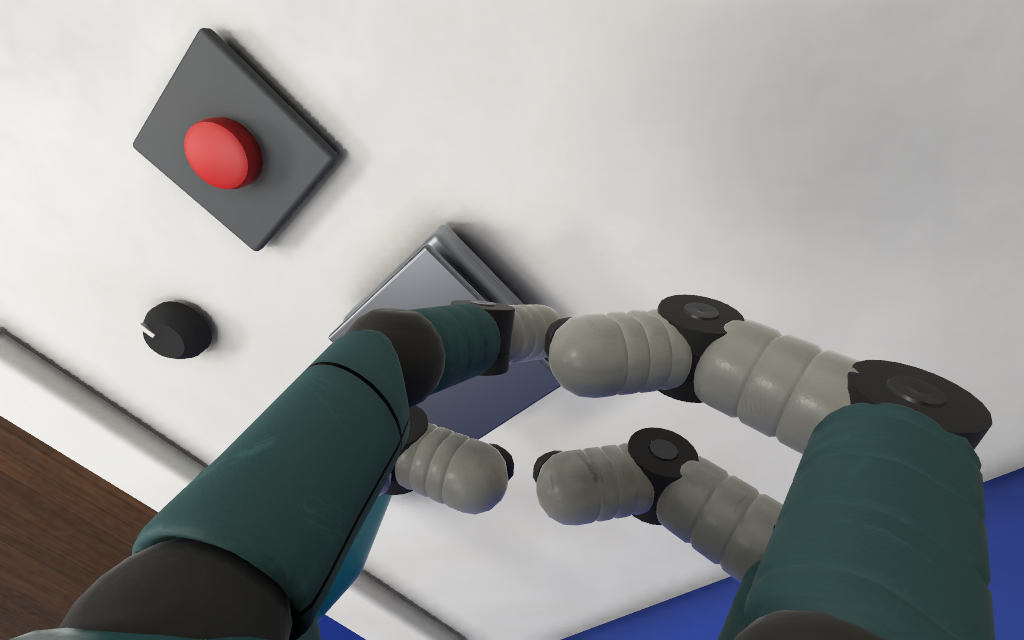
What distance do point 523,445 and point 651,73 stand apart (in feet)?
1.210

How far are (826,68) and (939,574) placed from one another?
375 millimetres

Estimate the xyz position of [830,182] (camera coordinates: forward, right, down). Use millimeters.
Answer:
(350, 238, -103)

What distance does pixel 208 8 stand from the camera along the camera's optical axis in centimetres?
33.4

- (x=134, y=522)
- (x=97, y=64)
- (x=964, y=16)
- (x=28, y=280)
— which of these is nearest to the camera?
(x=964, y=16)

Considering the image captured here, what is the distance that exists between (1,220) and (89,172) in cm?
12.1

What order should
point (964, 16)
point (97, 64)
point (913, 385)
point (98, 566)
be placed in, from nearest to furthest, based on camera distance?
1. point (913, 385)
2. point (964, 16)
3. point (97, 64)
4. point (98, 566)

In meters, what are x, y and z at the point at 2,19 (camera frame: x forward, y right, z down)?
(0.351, -0.383, -0.226)

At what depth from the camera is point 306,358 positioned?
0.480 m

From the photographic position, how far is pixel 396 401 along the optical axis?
6.9 centimetres

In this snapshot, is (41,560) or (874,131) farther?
(41,560)

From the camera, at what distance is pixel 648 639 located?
1.960ft

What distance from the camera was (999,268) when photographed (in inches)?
14.49

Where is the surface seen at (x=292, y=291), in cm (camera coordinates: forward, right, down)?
(44.2, -20.8, -2.7)

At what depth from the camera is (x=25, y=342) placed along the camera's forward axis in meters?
0.507

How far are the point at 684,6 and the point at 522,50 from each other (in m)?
0.109

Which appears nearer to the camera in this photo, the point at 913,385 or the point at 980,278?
the point at 913,385

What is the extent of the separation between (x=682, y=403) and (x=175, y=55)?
20.42 inches

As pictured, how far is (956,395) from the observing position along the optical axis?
0.228 ft

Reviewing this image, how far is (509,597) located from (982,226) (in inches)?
25.68

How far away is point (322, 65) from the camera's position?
34.5 centimetres

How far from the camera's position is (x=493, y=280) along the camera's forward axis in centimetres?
39.2
